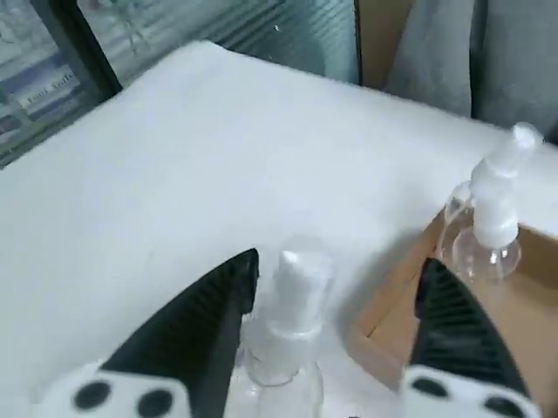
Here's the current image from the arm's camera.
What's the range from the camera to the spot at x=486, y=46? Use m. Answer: 0.451
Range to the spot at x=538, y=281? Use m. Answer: 0.325
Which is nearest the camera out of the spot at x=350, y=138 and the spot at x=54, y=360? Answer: spot at x=54, y=360
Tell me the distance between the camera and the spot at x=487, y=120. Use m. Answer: 0.490
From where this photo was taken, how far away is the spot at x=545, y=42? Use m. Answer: 0.395
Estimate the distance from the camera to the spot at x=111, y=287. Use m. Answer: 0.382
